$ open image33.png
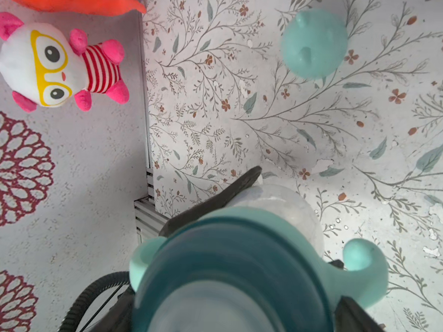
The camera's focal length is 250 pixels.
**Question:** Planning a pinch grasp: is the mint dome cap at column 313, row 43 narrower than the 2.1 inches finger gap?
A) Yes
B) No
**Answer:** B

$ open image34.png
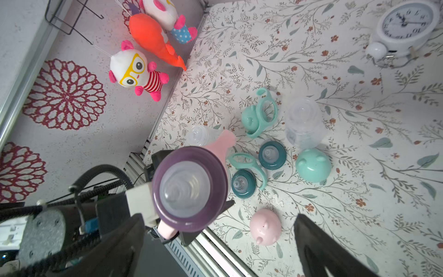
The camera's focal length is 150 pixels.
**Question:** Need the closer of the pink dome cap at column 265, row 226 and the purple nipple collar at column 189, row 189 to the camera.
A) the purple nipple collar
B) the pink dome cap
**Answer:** A

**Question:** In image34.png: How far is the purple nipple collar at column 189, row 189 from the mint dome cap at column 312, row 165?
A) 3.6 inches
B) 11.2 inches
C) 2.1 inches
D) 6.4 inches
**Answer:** B

